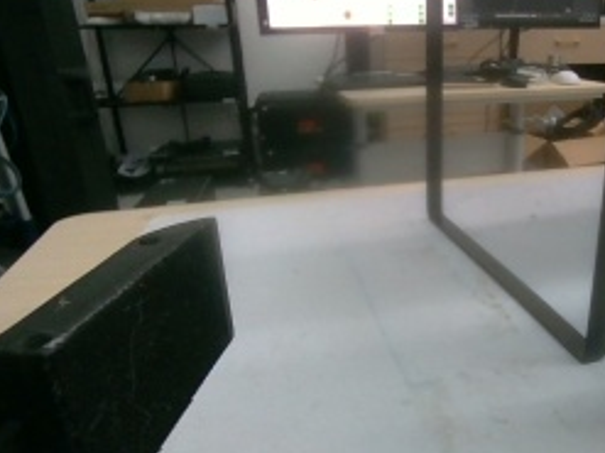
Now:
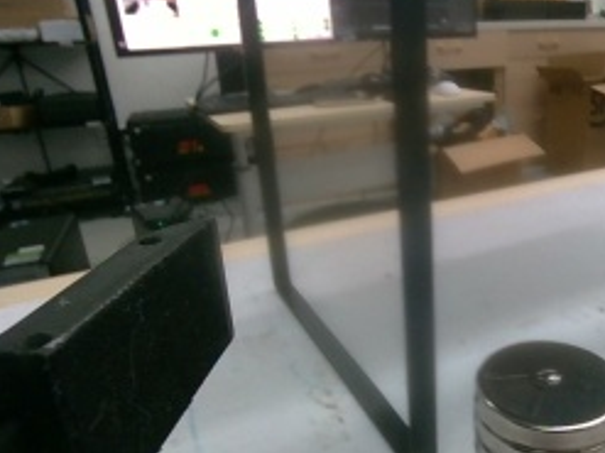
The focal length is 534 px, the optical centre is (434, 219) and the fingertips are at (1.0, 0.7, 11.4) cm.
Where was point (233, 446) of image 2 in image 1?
[411, 325]
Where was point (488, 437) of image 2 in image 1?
out of view
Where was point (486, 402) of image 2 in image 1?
out of view
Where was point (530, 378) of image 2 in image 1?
out of view
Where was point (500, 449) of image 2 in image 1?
out of view
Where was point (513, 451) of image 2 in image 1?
out of view
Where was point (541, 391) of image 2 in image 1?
out of view
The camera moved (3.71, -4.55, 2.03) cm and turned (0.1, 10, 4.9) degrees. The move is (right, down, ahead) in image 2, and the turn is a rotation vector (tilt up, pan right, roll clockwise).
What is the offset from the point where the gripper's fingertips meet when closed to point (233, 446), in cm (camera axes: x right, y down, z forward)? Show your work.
Match in image 1: (411, 325)
Lens distortion: small
With the camera's turn undone = (411, 325) rotated by (-0.1, -10, -4.9) degrees = (326, 334)
Shift in y = 334 - 446 = -112 px
Pixels from centre = 334 - 219 = 115 px
Depth = (focal length * move down - pixels from centre * move ahead) / shift = (534 * (-4.55) - 115 * 2.03) / (-112) = (-2429.7 - 233.45) / (-112) = -2663.15 / (-112) = 23.8 cm
Right of the camera = (x - centre x) * depth / focal length = (233 - 434) * 23.8 / 534 = -9.0 cm
Down from the camera = (y - centre y) * depth / focal length = (446 - 219) * 23.8 / 534 = 10.1 cm
From the fingertips = (right, down, depth) - fingertips = (-9.0, 10.1, 23.8) - (1.0, 0.7, 11.4) = (-10.0, 9.4, 12.4) cm
Between the fingers? no
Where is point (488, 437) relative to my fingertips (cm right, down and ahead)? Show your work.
Match in image 1: out of view, so can't triangulate
Depth by eye: about 13.8 cm
Right of the camera = (x - centre x) * depth / focal length = (488 - 434) * 13.8 / 534 = 1.4 cm
Down from the camera = (y - centre y) * depth / focal length = (437 - 219) * 13.8 / 534 = 5.6 cm
From the fingertips = (right, down, depth) - fingertips = (1.4, 5.6, 13.8) - (1.0, 0.7, 11.4) = (0.4, 4.9, 2.4) cm
Between the fingers? no
